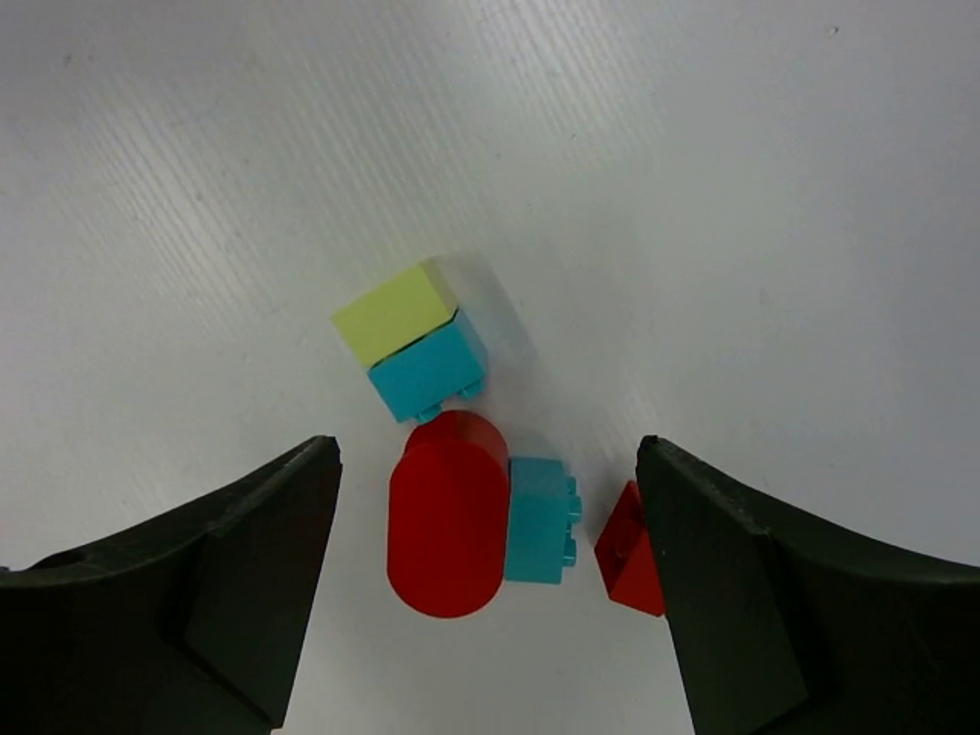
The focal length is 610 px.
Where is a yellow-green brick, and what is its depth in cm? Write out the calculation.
Pixel: (414, 305)
Endpoints: (381, 286), (413, 341)
Span in pixels = √((413 − 381)² + (341 − 286)²) = 64 px
Physical span ≈ 1.9 cm
Distance = focal length × physical span / span in pixels = 610 × 1.9 / 64 = 18.1 cm
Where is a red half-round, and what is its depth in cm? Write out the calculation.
Pixel: (450, 486)
Endpoints: (445, 617), (452, 412)
Span in pixels = √((452 − 445)² + (617 − 412)²) = 205 px
Physical span ≈ 6.8 cm
Distance = focal length × physical span / span in pixels = 610 × 6.8 / 205 = 20.2 cm
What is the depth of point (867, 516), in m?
0.220
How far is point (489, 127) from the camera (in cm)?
19.5
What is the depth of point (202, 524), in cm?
9.0
